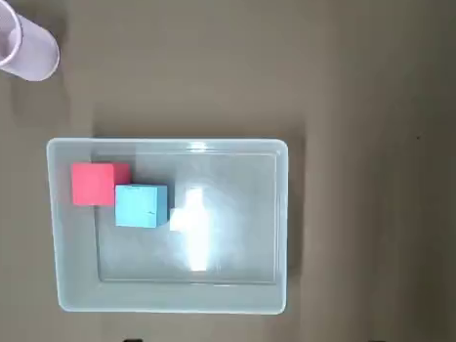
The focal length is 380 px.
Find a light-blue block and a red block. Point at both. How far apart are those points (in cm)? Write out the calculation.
Light-blue block: pixel (141, 203), depth ≈ 55.0 cm
Red block: pixel (95, 180), depth ≈ 54.2 cm
Difference in the image plane ≈ 7.2 cm
Depth difference = 55.0 − 54.2 = 0.8 cm
Total distance = √(difference in the image plane² + depth difference²) = √(7.2² + 0.8²) = 7.2 cm
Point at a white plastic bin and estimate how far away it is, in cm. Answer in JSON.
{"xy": [221, 260], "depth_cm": 62.1}
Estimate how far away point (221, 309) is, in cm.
53.7
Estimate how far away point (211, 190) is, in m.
0.605
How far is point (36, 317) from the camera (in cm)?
63.7
